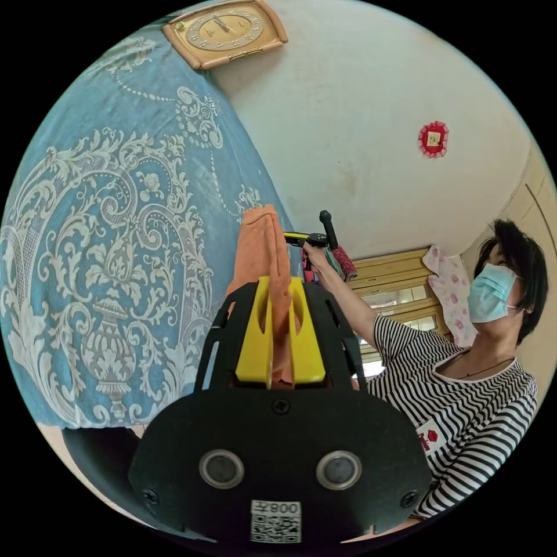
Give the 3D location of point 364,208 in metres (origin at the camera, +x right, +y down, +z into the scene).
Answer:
(0.769, -0.689, 1.283)

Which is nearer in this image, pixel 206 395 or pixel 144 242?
pixel 206 395

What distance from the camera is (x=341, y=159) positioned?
33.82 inches

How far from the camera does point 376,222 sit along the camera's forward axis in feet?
4.801

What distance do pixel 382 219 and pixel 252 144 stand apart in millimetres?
1395

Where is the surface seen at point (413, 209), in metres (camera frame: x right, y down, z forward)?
(1.348, -0.744, 1.214)

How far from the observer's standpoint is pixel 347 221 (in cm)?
147.5

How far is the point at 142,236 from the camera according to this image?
205 millimetres

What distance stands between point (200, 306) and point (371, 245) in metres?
2.129

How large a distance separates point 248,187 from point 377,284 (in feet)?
6.685

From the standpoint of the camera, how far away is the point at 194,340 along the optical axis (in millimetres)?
286

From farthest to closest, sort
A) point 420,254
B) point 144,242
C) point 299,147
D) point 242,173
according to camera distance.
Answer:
point 420,254 > point 299,147 > point 242,173 > point 144,242

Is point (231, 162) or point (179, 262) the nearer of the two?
point (179, 262)

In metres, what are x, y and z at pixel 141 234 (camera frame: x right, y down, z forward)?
(-0.229, -0.080, 0.203)

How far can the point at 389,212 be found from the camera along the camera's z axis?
130.8cm

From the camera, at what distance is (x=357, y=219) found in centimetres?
143.7

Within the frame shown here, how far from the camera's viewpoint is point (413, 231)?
154.8cm

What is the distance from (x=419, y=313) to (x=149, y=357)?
2.589 meters

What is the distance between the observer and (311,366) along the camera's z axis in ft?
0.216

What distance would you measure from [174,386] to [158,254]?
0.230 metres

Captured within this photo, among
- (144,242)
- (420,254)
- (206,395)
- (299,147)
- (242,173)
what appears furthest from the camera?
(420,254)

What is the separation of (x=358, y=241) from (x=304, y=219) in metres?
0.807

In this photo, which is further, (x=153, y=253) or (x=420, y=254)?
(x=420, y=254)
